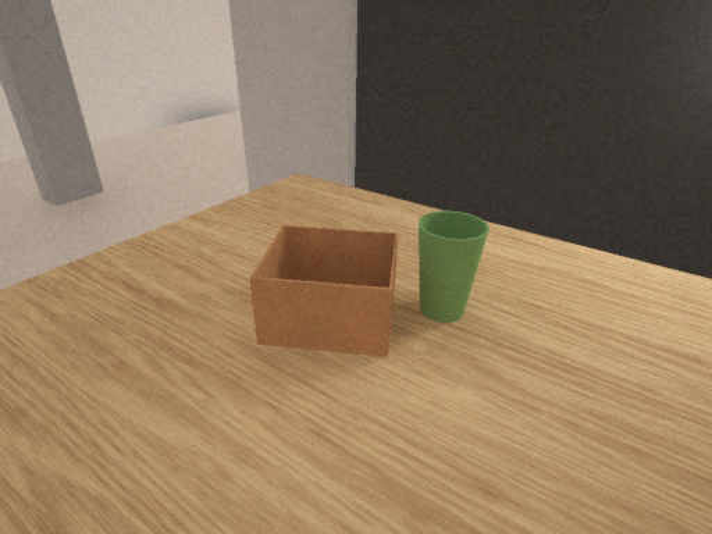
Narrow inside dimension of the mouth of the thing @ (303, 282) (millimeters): 117
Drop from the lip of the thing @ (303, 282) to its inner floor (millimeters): 79
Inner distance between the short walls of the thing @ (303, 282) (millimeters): 132
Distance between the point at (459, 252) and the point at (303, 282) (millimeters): 160
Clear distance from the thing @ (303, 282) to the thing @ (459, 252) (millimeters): 24
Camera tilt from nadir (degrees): 60
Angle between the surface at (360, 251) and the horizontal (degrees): 90
